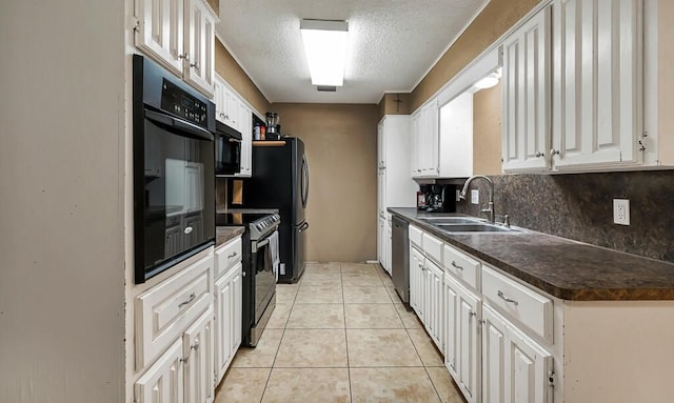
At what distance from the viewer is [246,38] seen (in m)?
3.22

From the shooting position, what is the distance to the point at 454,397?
207cm

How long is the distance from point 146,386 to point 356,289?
10.5 ft

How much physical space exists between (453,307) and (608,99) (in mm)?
1316

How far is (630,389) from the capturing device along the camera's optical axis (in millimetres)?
1089

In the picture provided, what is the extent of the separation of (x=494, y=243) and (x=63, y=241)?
5.92ft

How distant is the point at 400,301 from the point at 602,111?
2.83m

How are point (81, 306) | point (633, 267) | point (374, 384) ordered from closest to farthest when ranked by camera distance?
point (81, 306) < point (633, 267) < point (374, 384)

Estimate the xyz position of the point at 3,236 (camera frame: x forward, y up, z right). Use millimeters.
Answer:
(1078, -106, -1013)

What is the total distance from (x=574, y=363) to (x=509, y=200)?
1672 mm

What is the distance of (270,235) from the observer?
123 inches

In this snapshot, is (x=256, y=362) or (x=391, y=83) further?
(x=391, y=83)

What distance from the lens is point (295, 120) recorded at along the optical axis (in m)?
5.63

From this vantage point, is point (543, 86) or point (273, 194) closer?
point (543, 86)

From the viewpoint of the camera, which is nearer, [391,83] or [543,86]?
[543,86]

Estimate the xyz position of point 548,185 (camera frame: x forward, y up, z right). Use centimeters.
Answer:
(211, 9, 126)

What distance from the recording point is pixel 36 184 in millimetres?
1078

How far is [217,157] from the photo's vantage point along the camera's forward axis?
258 centimetres

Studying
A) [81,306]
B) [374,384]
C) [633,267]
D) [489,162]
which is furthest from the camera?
[489,162]

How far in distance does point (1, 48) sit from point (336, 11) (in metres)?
2.17

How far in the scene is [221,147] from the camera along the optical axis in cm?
268

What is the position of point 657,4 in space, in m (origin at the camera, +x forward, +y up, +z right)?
(1.13, 0.63, 1.02)

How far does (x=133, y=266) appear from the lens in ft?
3.64
